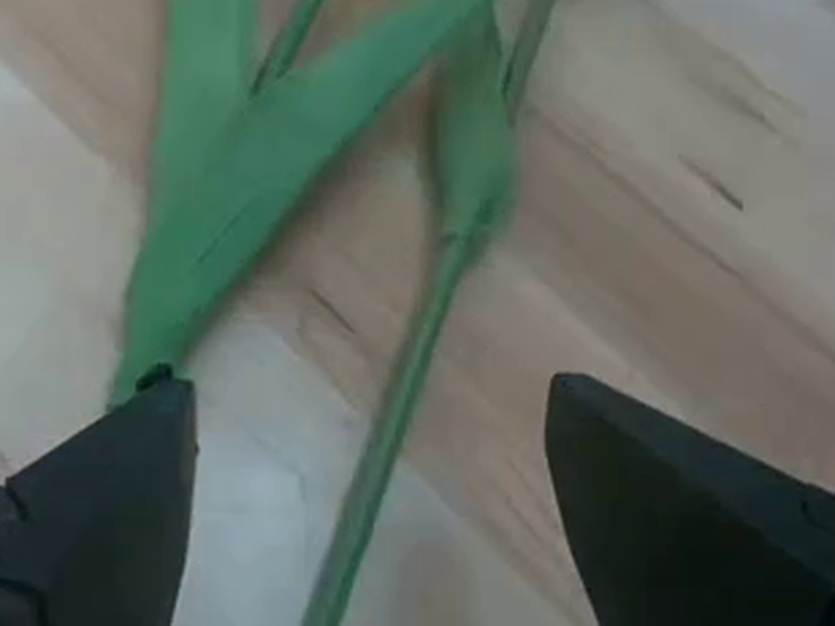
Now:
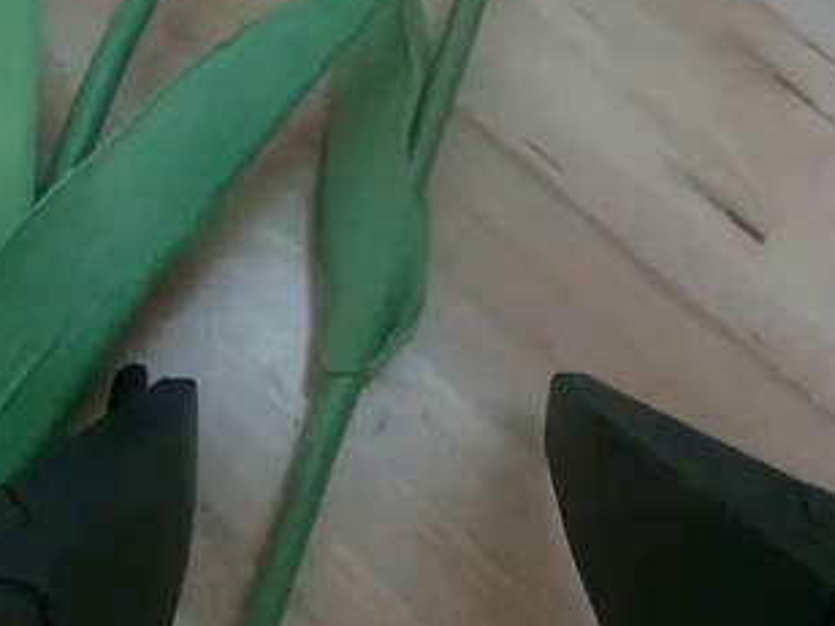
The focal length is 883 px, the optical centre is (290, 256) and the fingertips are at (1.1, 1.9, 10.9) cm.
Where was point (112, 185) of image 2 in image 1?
[308, 90]
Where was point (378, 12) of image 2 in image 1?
[469, 22]
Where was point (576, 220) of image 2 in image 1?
[612, 182]
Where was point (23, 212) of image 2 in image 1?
[245, 104]
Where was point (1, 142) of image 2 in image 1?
[227, 65]
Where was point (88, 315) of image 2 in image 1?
[278, 184]
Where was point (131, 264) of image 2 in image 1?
[322, 141]
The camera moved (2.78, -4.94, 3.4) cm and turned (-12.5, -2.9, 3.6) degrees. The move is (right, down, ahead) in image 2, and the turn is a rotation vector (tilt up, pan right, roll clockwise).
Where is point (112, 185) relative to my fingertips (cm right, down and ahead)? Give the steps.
Same point in image 1: (308, 90)
Lens distortion: small
With the camera's turn undone = (308, 90) rotated by (12.5, 2.9, -3.6) degrees = (338, -124)
Shift in y = -124 - 185 = -309 px
Pixels from centre = -124 - 256 = -380 px
Depth = (focal length × move down - pixels from centre × move ahead) / shift = (883 × (-4.94) - (-380) × 3.4) / (-309) = (-4362.02 - (-1292)) / (-309) = -3070.02 / (-309) = 9.9 cm
Right of the camera = (x - centre x) × depth / focal length = (112 - 290) × 9.9 / 883 = -2.0 cm
Down from the camera = (y - centre y) × depth / focal length = (185 - 256) × 9.9 / 883 = -0.8 cm
From the fingertips = (right, down, depth) - fingertips = (-2.0, -0.8, 9.9) - (1.1, 1.9, 10.9) = (-3.1, -2.7, -1.0) cm
Is that point where the fingertips would close? no
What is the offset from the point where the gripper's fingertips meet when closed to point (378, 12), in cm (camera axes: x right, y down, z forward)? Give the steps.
Same point in image 1: (469, 22)
Lens distortion: small
With the camera's turn undone = (469, 22) rotated by (12.5, 2.9, -3.6) degrees = (512, -219)
Shift in y = -219 - 12 = -231 px
Pixels from centre = -219 - 256 = -475 px
Depth = (focal length × move down - pixels from centre × move ahead) / shift = (883 × (-4.94) - (-475) × 3.4) / (-231) = (-4362.02 - (-1615)) / (-231) = -2747.02 / (-231) = 11.9 cm
Right of the camera = (x - centre x) × depth / focal length = (378 - 290) × 11.9 / 883 = 1.2 cm
Down from the camera = (y - centre y) × depth / focal length = (12 - 256) × 11.9 / 883 = -3.3 cm
From the fingertips = (right, down, depth) - fingertips = (1.2, -3.3, 11.9) - (1.1, 1.9, 10.9) = (0.1, -5.2, 1.0) cm
Is that point where the fingertips would close? no
